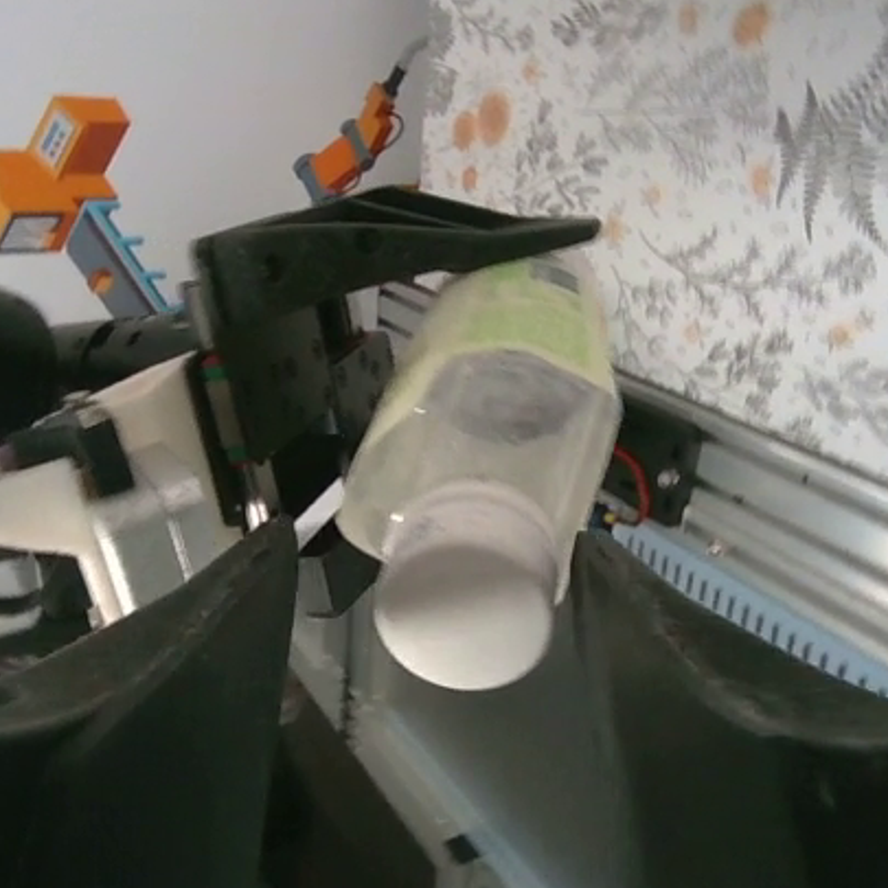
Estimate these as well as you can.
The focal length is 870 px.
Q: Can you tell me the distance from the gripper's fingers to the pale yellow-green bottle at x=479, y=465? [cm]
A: 2 centimeters
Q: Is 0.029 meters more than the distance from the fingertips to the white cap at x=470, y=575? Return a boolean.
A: True
